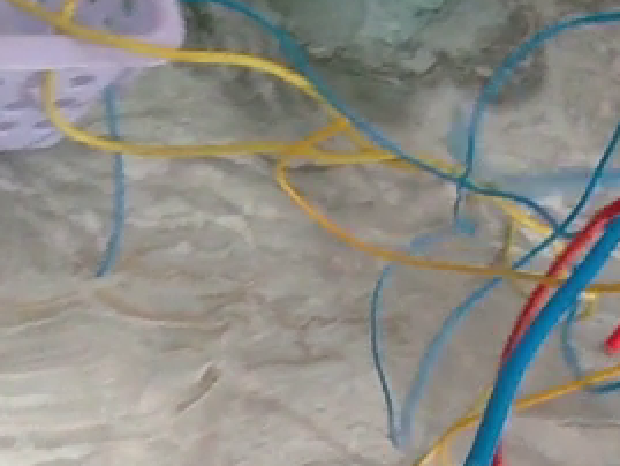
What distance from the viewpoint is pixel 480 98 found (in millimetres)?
510

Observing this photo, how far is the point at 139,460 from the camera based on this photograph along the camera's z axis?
308 millimetres

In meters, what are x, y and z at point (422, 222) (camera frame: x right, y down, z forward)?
(0.055, -0.005, 0.440)

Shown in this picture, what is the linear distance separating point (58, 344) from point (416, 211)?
19.4 centimetres

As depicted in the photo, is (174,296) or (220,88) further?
(220,88)

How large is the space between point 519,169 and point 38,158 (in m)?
0.270

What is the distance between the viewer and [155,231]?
0.352m

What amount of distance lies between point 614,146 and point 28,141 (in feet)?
1.204

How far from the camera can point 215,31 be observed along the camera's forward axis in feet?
1.357

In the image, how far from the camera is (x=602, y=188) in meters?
0.547

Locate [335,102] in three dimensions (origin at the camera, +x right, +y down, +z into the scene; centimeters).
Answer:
(1.3, -6.0, 43.7)

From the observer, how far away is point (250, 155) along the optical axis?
0.395 m

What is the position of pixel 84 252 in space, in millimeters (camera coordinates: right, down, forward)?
(-80, 8, 332)

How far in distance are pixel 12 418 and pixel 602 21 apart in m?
0.494

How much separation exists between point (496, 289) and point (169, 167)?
17.8 centimetres

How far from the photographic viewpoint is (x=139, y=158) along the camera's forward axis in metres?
0.362

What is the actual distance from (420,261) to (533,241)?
0.092m

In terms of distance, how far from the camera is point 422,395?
393mm

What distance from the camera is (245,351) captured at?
1.154 feet
